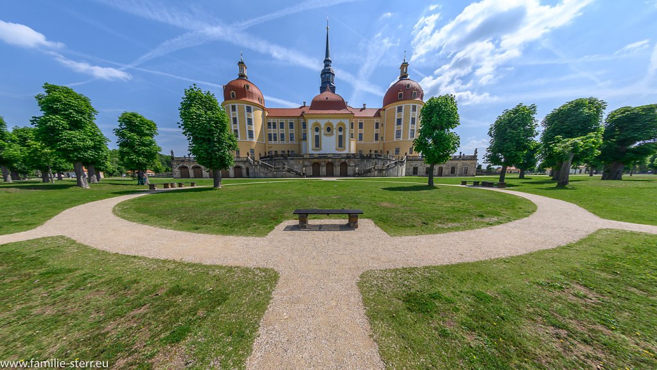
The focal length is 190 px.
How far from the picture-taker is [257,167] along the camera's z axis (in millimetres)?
34750

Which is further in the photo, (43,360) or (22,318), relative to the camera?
(22,318)

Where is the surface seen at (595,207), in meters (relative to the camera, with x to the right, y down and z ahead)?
(15.82, 1.31, 11.05)

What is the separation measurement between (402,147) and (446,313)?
41759 mm

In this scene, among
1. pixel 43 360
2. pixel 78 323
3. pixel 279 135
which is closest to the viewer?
pixel 43 360

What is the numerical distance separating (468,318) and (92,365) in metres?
5.78

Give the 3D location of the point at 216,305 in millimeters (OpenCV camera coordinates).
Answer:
(-2197, 2354, 3639)

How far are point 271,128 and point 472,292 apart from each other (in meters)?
47.2

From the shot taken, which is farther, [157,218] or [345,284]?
[157,218]

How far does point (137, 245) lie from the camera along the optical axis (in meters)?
6.36

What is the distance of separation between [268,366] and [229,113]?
144ft

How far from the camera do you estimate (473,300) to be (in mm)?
3738

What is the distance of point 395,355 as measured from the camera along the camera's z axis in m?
2.65

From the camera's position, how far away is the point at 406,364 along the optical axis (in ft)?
8.35

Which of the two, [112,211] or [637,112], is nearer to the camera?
[112,211]

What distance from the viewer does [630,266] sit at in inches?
191

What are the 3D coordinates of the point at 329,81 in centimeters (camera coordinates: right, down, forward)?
(39, -3145, 5644)

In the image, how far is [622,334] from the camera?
293 centimetres

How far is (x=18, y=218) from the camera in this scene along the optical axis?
30.3 feet

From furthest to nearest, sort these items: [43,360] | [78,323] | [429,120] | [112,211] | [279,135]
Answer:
[279,135] > [429,120] > [112,211] > [78,323] > [43,360]

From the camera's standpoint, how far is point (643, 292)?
3.92m

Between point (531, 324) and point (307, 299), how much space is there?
396 cm

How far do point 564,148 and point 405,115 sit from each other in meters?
25.4
